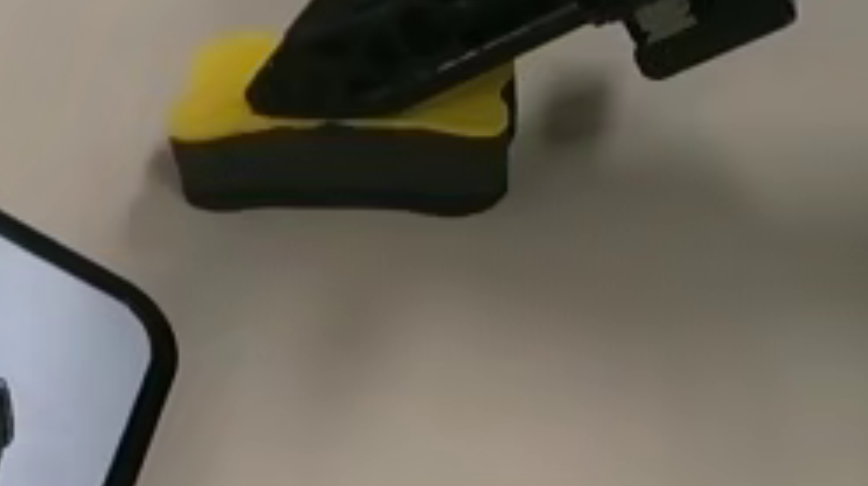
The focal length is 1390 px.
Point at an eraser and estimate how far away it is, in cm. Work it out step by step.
Location: (344, 134)
Opposite edges: (169, 121), (512, 126)
Span in the image = √((512 − 169)² + (126 − 121)²) = 343 px
Physical span ≈ 7.4 cm
Depth = focal length × physical span / span in the image = 1390 × 7.4 / 343 = 30.0 cm
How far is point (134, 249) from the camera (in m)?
0.30
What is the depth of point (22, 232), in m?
0.22
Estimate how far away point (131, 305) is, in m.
0.23
